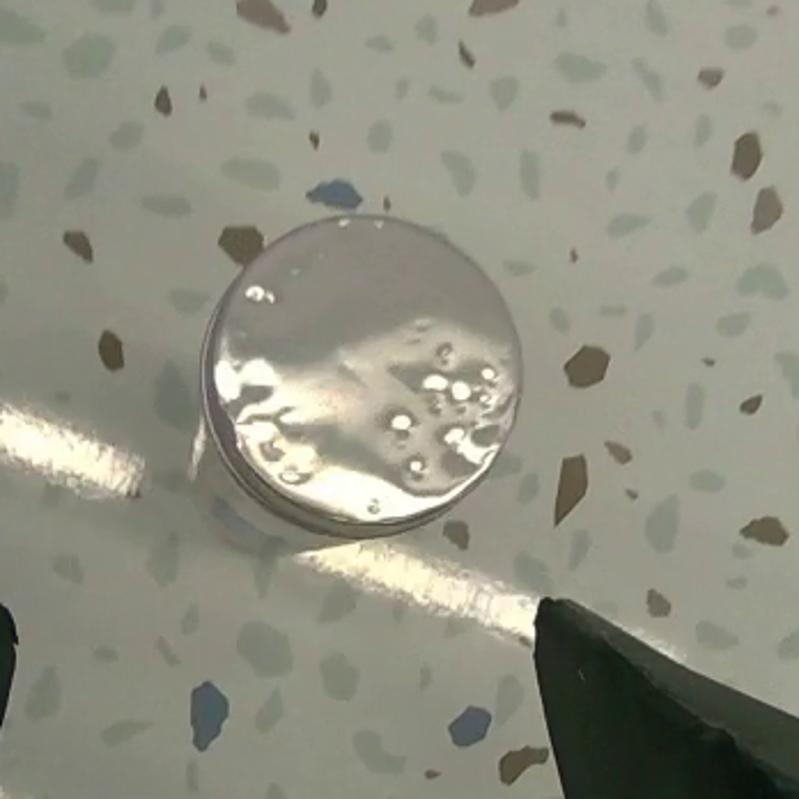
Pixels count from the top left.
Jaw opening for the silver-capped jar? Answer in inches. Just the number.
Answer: 2
